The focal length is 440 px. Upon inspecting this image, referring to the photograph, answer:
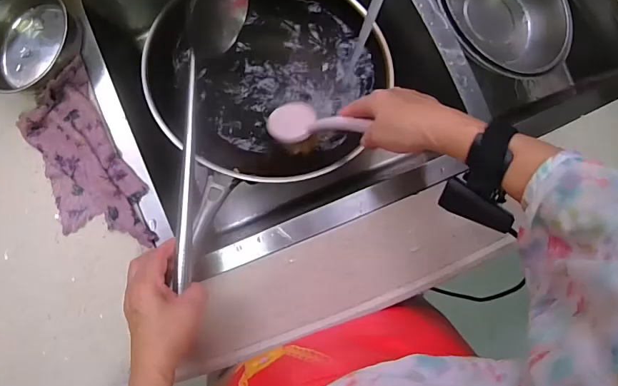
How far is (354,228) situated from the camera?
46.4 centimetres

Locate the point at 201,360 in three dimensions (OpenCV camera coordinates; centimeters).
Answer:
(-11.4, 18.7, 45.1)

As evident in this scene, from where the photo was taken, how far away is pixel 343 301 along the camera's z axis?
0.463 meters

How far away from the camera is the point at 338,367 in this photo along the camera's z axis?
1.147ft

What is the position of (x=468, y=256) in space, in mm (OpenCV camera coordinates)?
(182, 67, 470)

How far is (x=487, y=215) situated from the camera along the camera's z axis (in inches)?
14.08

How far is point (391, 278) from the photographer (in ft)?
1.530

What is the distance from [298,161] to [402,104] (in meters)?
0.226

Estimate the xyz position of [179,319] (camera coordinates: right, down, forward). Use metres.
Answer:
(-0.112, 0.113, 0.366)

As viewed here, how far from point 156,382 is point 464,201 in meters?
0.311

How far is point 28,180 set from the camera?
1.458 feet

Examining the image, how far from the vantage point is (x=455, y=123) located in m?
0.345

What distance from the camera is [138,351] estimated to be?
0.348m

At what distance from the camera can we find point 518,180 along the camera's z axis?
0.319 meters
